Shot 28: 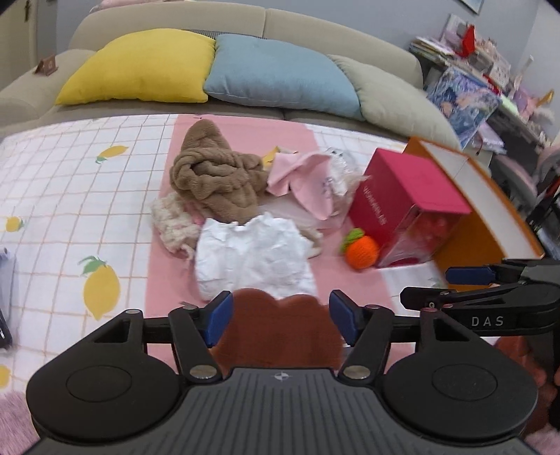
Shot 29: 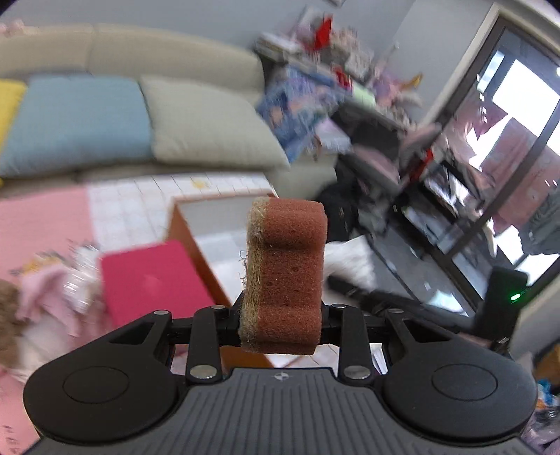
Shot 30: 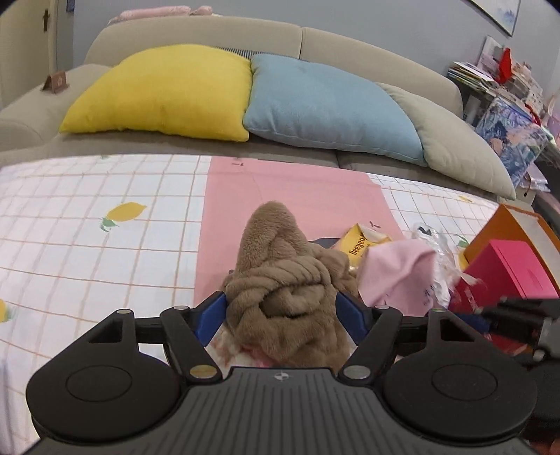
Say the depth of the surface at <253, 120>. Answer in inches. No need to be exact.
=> 17 in
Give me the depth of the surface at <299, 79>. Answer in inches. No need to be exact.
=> 20 in
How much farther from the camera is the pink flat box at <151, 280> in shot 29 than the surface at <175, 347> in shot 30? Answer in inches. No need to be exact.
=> 8 in
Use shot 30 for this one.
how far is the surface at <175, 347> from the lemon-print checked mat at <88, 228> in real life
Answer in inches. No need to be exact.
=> 12 in
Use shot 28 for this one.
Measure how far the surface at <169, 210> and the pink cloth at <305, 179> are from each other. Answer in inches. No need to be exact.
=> 8 in
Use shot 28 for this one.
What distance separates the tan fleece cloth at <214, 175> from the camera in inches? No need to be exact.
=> 11 in
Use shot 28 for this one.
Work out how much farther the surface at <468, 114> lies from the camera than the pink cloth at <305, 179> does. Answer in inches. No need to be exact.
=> 16 in
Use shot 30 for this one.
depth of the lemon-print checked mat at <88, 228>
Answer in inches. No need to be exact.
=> 11 in
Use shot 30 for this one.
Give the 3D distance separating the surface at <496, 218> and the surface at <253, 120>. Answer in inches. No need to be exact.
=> 18 in
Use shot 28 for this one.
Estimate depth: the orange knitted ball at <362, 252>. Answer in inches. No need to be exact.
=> 13 in
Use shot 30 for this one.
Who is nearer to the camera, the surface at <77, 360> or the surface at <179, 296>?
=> the surface at <77, 360>
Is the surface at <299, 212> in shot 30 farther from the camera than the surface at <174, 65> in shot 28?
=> no
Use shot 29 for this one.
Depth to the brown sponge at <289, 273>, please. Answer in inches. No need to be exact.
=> 3 in
